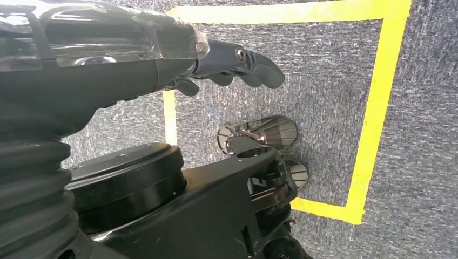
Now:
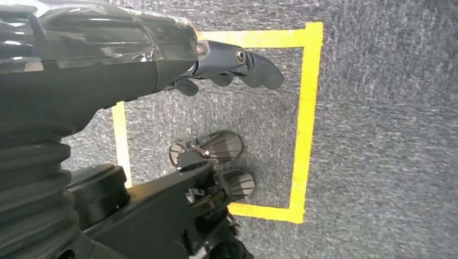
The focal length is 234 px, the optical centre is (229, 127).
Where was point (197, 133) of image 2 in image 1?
[247, 117]
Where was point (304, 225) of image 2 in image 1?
[362, 227]
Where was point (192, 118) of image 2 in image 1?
[243, 101]
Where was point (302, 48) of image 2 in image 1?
[380, 20]
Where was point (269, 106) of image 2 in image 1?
[332, 90]
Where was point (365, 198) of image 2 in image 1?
[447, 206]
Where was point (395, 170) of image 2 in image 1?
out of view
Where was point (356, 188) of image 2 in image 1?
[436, 193]
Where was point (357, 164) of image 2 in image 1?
[440, 164]
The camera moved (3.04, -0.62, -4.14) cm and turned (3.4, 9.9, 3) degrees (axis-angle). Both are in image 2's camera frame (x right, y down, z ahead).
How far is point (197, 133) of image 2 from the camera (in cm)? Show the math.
In image 1: (247, 117)
Lens distortion: small
Corrected for the turn = (247, 117) rotated by (-3.4, -9.9, -3) degrees = (206, 131)
Shift in x = 206 - 197 = 9 px, too small to triangulate
Estimated depth ~ 62.3 cm
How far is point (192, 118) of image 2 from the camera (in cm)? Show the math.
In image 1: (243, 101)
Lens distortion: small
Corrected for the turn = (243, 101) rotated by (-3.4, -9.9, -3) degrees = (201, 115)
Shift in x = 201 - 192 = 9 px, too small to triangulate
Estimated depth ~ 61.9 cm
